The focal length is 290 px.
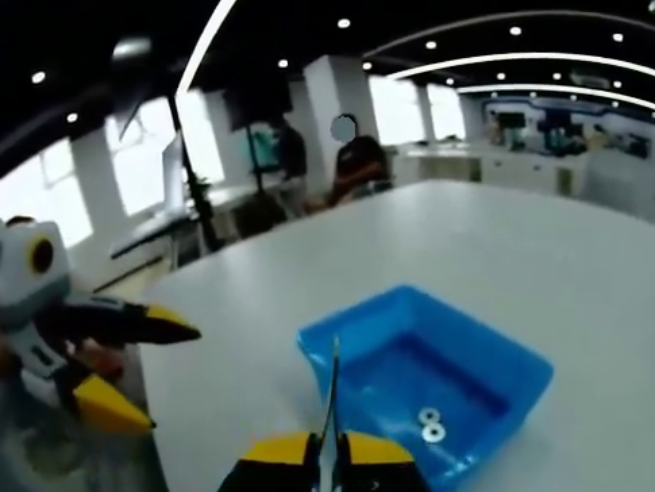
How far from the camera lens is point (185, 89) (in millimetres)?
3301

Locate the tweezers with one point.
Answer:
[331, 394]

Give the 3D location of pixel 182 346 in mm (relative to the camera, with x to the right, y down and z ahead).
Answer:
(-196, 130, 333)

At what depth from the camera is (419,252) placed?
0.475m

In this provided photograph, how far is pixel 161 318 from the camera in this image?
0.190m

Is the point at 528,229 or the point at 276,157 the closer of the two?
the point at 528,229

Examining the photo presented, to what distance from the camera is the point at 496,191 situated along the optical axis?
84.1 cm

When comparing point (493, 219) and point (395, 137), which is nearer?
point (493, 219)

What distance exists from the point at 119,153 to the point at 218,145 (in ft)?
4.801

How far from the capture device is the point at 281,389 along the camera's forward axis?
0.237m

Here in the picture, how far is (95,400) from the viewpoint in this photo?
9.4 centimetres

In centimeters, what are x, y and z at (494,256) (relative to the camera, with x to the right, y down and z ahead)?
(27.4, 0.7, 41.2)

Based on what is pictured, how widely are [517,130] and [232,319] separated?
5.637m

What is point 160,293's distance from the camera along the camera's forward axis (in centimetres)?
53.3

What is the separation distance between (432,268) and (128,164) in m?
4.178

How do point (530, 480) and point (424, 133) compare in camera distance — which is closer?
point (530, 480)

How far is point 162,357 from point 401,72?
5.648 m

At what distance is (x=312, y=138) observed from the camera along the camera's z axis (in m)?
4.342
